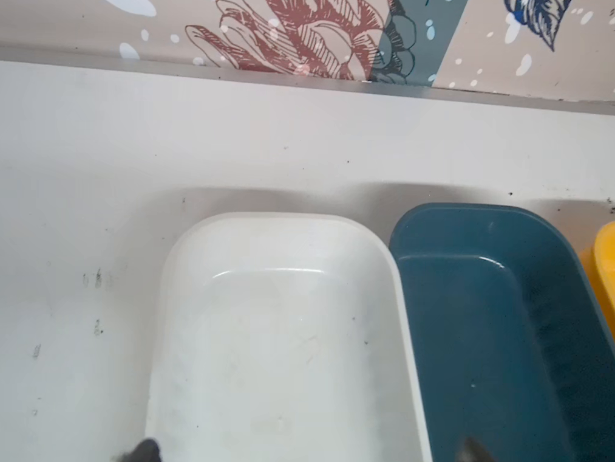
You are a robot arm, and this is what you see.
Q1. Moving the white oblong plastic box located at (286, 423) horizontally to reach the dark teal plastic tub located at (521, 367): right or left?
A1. right

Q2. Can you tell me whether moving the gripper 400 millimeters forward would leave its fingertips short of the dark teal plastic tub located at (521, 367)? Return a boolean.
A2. False

